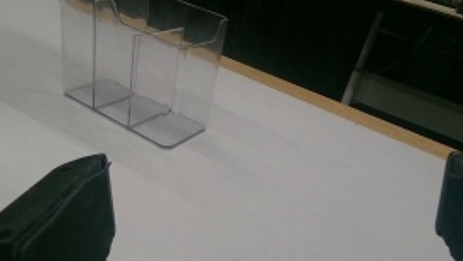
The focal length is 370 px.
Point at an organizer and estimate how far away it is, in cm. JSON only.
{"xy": [143, 38], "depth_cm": 26.6}
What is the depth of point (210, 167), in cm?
29.4
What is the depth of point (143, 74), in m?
0.28
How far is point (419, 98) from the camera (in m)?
1.66
